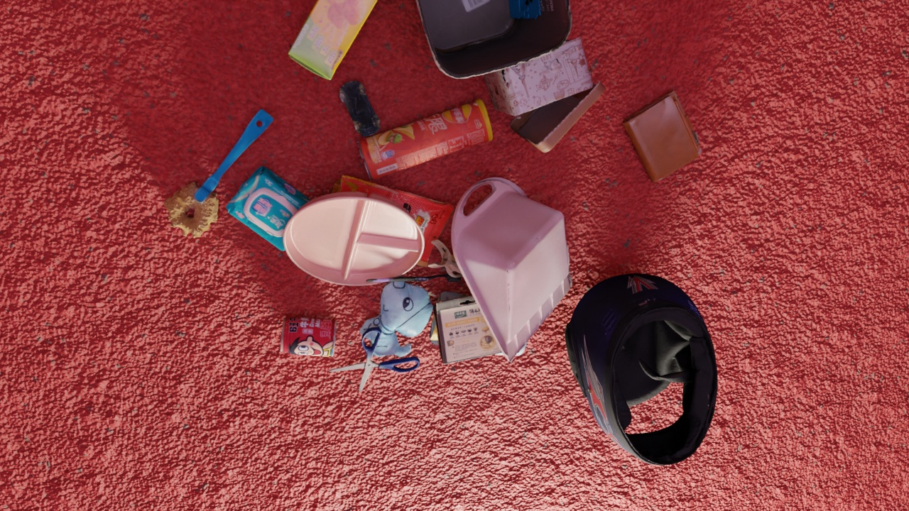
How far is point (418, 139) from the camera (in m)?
1.034
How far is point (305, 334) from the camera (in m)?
1.129
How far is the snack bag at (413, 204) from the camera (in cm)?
111.5
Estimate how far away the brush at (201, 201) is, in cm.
104.5
